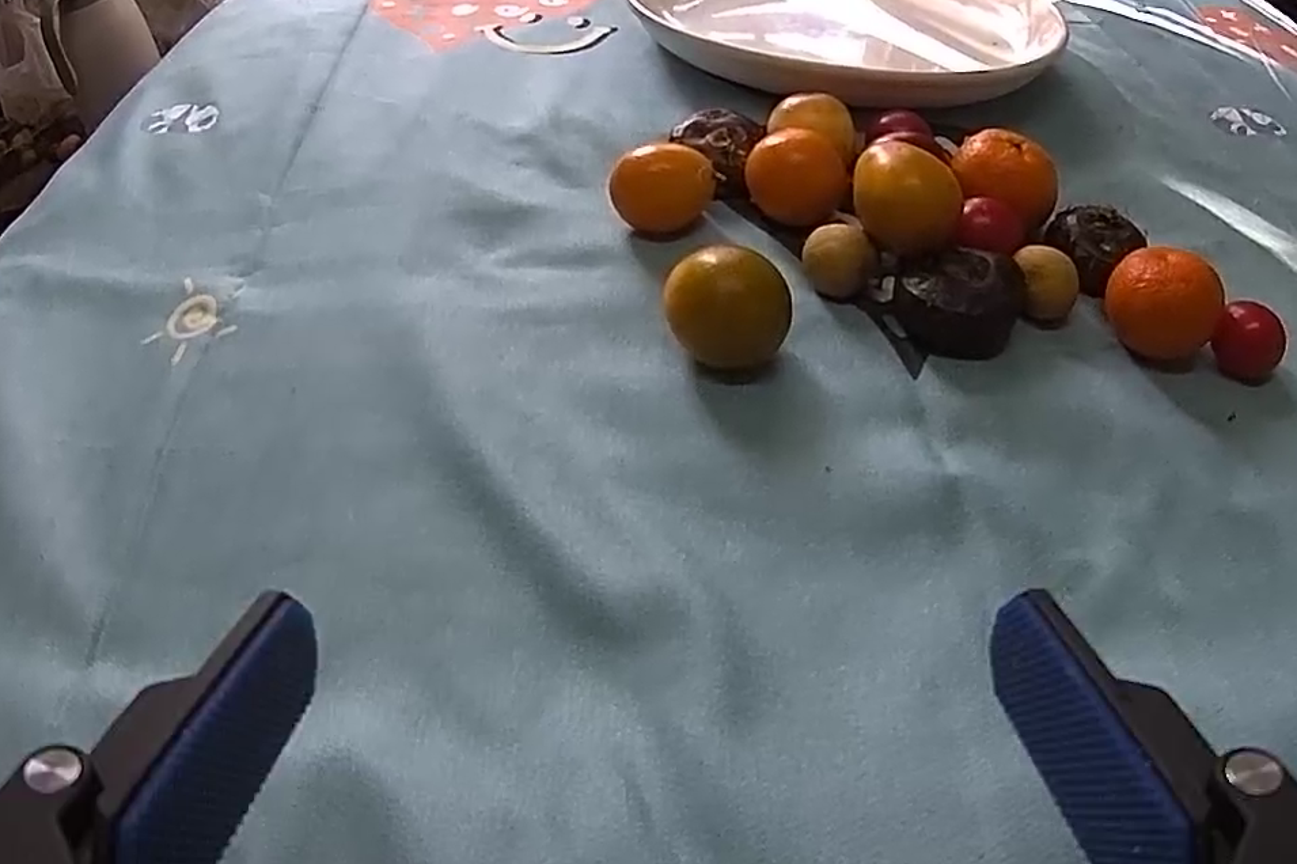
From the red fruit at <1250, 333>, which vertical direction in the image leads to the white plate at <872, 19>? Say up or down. Up.
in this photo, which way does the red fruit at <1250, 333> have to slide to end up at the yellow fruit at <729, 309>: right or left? Left.
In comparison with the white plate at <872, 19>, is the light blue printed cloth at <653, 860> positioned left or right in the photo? Left.
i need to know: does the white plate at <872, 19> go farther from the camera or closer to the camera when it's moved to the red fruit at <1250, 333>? Closer.
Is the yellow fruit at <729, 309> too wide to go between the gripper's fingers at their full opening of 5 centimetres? No.
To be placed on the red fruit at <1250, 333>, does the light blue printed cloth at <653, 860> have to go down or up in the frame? Up.
